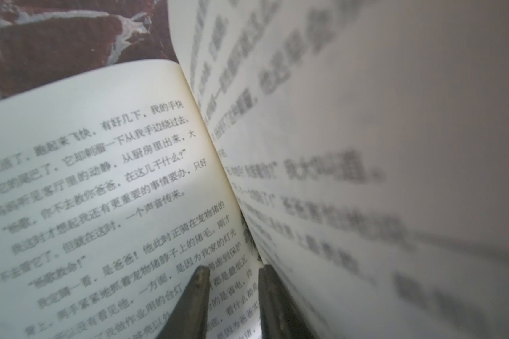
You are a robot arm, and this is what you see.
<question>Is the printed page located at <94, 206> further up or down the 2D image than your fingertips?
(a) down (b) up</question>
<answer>(b)</answer>
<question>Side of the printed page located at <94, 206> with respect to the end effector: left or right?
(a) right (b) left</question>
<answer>(b)</answer>
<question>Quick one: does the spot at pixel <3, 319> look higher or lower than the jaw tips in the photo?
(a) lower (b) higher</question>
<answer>(a)</answer>
